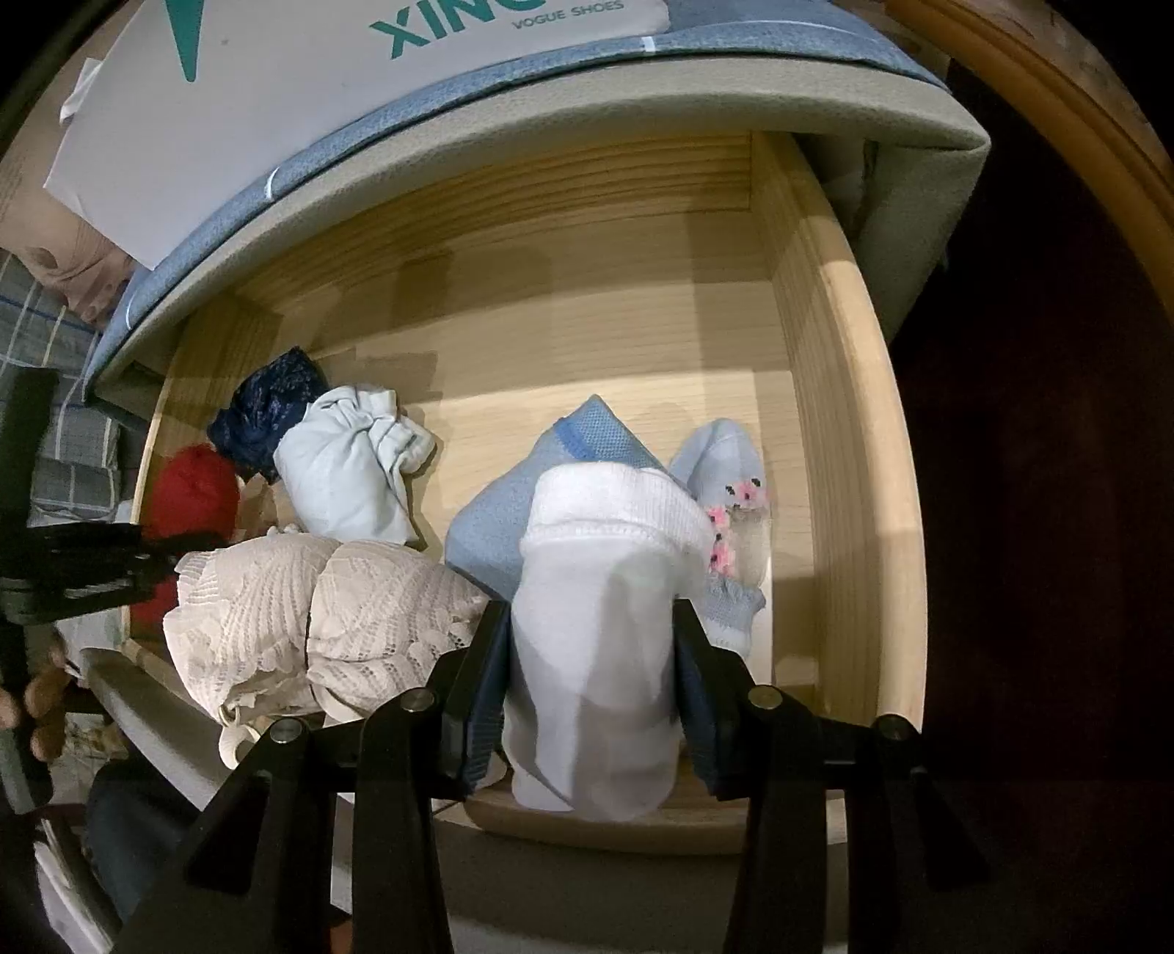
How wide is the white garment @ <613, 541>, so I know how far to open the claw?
3.9cm
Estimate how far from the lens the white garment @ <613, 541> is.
11.4cm
